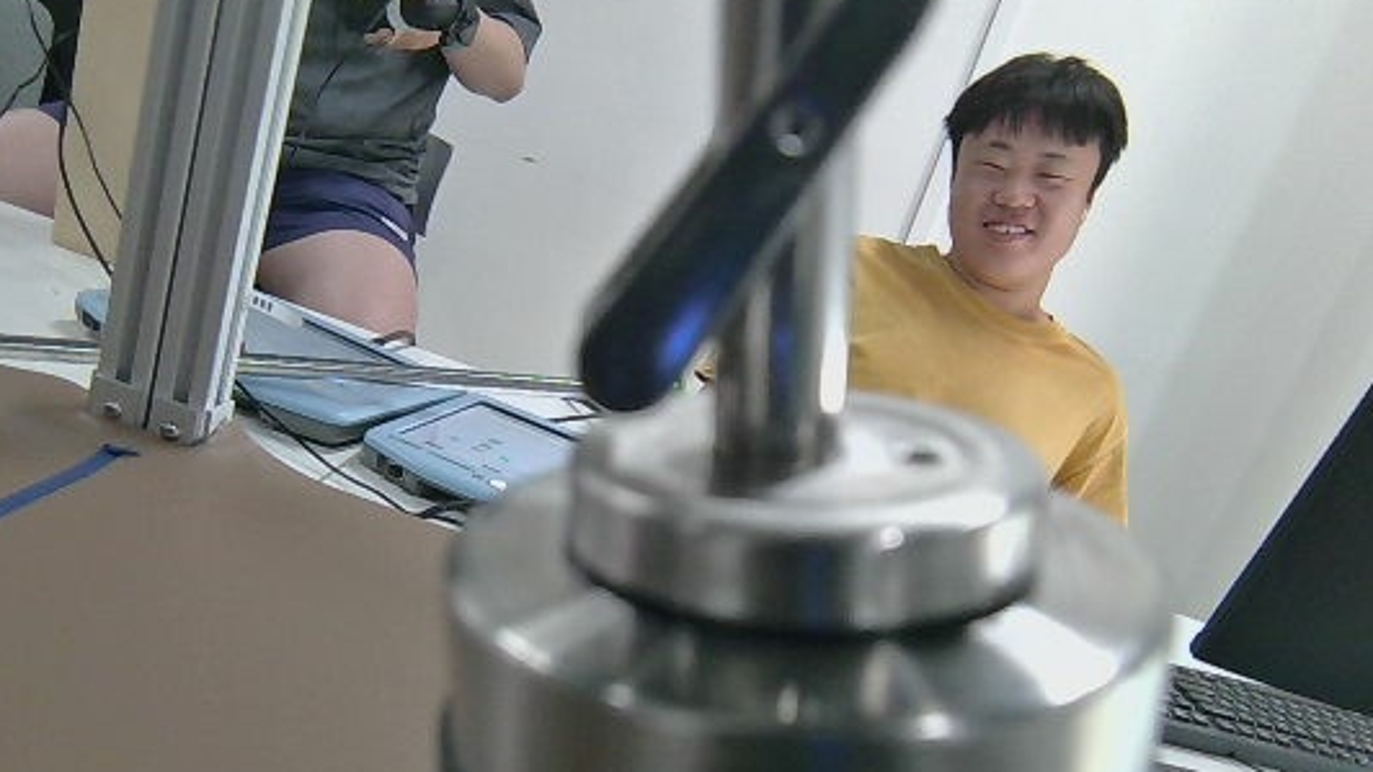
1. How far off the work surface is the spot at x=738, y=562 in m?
0.184 meters
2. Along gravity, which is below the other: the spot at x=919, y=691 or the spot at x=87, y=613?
the spot at x=87, y=613
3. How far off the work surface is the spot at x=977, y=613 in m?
0.183 meters
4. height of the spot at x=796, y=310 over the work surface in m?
0.227 meters
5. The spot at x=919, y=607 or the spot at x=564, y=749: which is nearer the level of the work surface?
the spot at x=564, y=749
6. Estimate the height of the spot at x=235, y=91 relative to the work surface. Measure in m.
0.185 meters
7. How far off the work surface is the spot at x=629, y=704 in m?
0.157 meters
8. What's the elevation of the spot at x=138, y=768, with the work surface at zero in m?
0.000 meters
